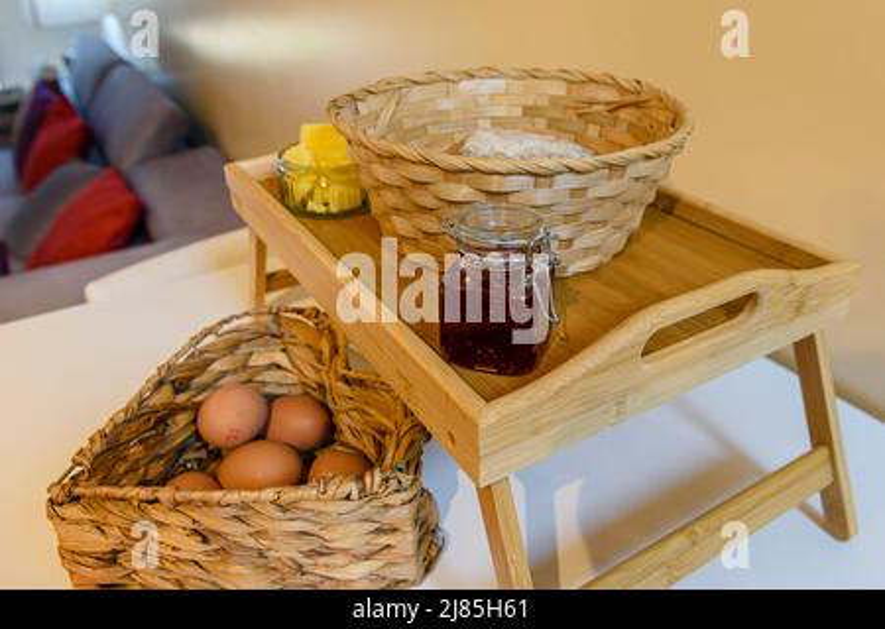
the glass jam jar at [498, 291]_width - 0.07 m.
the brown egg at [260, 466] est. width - 0.04 m.
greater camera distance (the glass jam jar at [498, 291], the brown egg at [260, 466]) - The brown egg.
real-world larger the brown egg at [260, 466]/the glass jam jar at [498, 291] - The glass jam jar.
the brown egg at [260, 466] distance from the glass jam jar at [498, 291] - 0.27 m.
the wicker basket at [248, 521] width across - 0.25 m.
